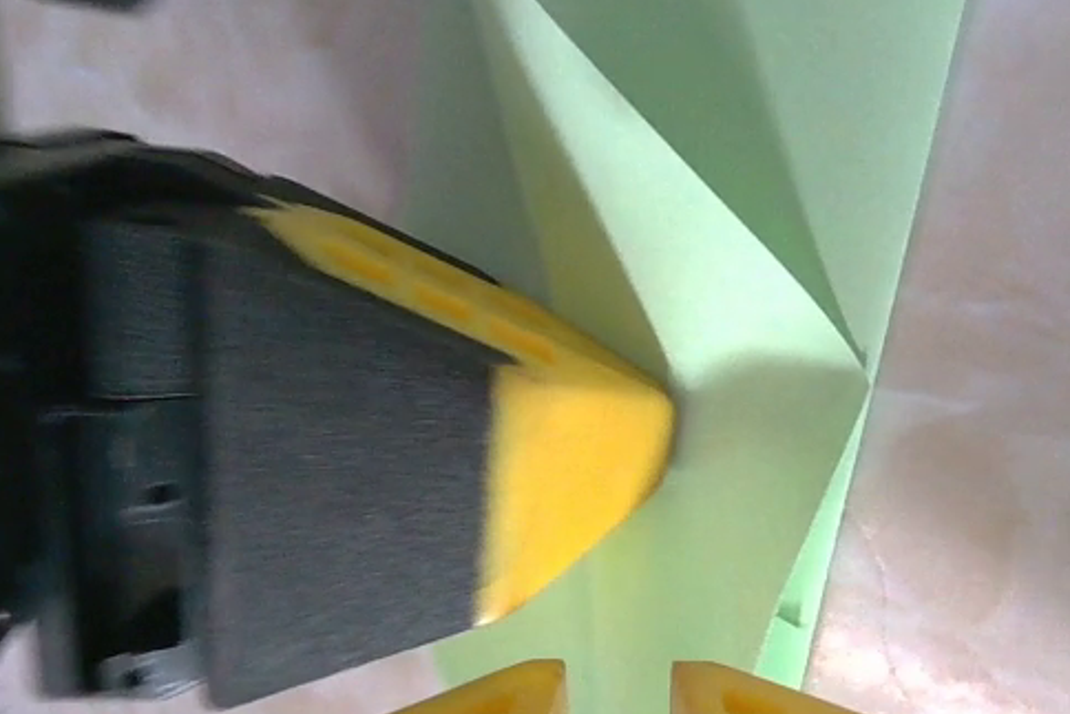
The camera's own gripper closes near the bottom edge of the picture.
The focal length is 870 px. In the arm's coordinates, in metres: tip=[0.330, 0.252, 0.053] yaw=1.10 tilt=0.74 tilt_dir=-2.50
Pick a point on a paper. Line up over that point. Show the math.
Paper: at (686, 74)
Going straight down, the gripper lands at: (800, 587)
Offset right in the image ≈ -0.018 m
Offset up in the image ≈ 0.074 m
Image right, in the arm's axes = (cos(yaw), sin(yaw)) = (cos(1.10), sin(1.10)) = (0.454, 0.891)
Image up, in the arm's axes = (-sin(yaw), cos(yaw)) = (-0.891, 0.454)
Move = offset right * image right + offset up * image up = -0.018 * (0.454, 0.891) + 0.074 * (-0.891, 0.454) = (-0.074, 0.018) m
Target = tip + move = (0.330, 0.252) + (-0.074, 0.018) = (0.256, 0.270) m
Length of the move = sqrt((-0.074)^2 + 0.018^2) = 0.076 m
Lined up already (within 0.02 m)? 0.076 >= 0.02, so no
